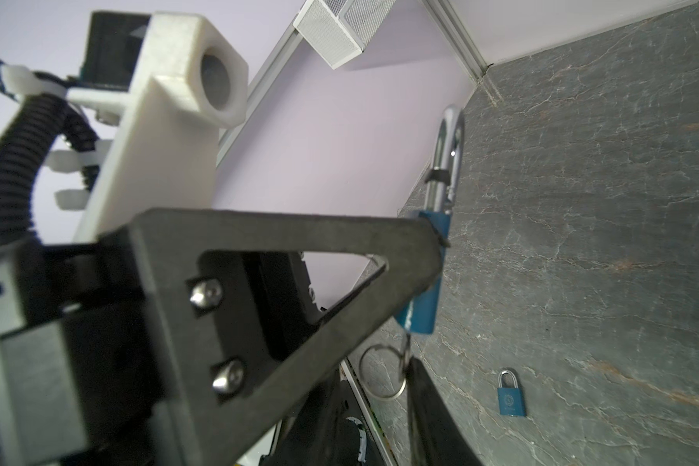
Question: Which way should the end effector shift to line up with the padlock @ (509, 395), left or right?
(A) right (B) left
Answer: (A) right

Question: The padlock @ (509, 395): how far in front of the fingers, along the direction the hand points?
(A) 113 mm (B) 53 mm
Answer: (A) 113 mm

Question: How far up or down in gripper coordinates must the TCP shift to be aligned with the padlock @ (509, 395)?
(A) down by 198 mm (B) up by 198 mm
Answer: (A) down by 198 mm

